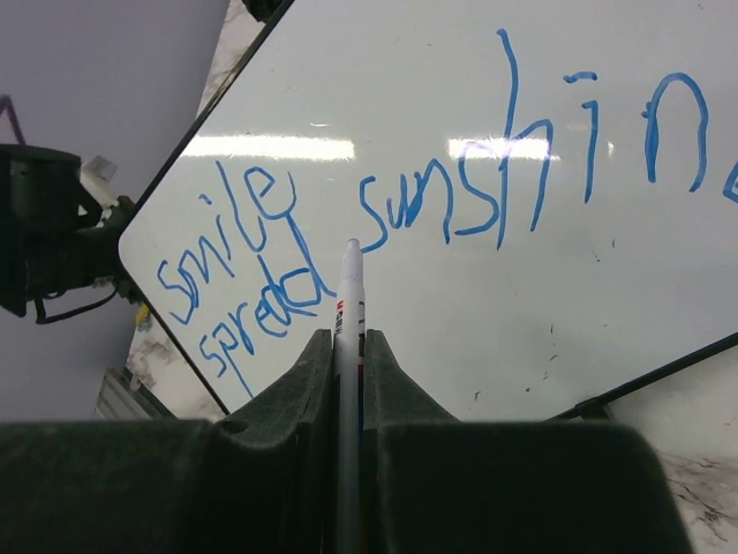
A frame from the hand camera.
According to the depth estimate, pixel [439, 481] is 3 centimeters from the camera.
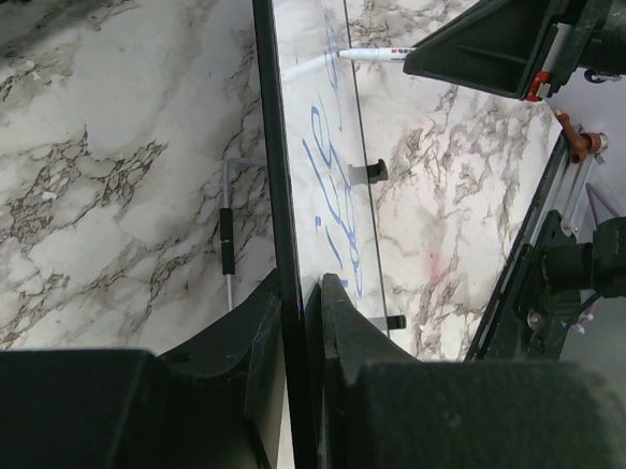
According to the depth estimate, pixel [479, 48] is 28 centimeters from the camera.
